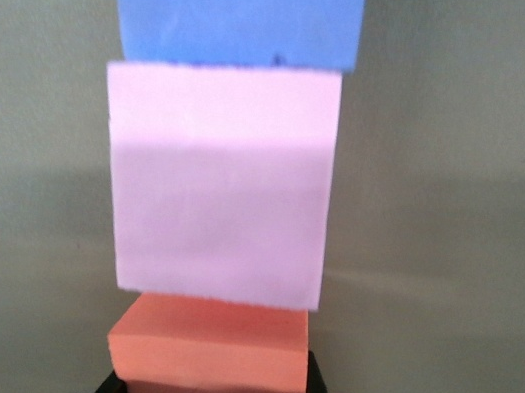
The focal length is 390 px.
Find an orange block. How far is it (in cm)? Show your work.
Position in the image: (210, 373)
Edge pixels: (124, 381), (306, 381)
Size in pixels = 306 - 124 = 182 px
Actual size ≈ 6.0 cm
Distance = focal length * actual size / size in pixels = 390 * 6.0 / 182 = 12.9 cm
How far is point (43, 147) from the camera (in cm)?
17.1
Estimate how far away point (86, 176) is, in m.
0.172
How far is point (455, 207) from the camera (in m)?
0.150
